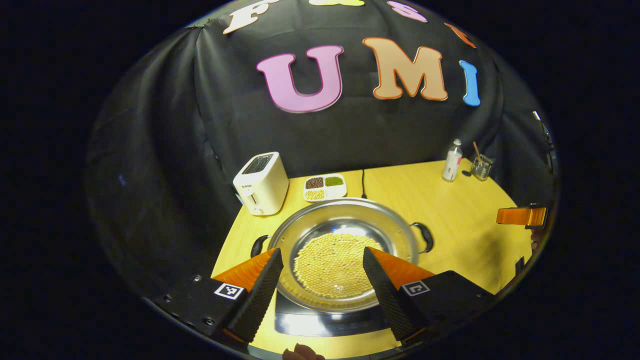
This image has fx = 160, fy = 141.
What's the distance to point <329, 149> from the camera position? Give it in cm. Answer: 61.6 centimetres.
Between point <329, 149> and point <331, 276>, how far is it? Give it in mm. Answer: 505 millimetres.
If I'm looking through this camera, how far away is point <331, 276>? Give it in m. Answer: 0.256 metres.
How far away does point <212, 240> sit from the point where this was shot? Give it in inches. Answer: 22.4 inches.
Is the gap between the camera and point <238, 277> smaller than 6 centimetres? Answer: No.
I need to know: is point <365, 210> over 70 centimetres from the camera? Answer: No.
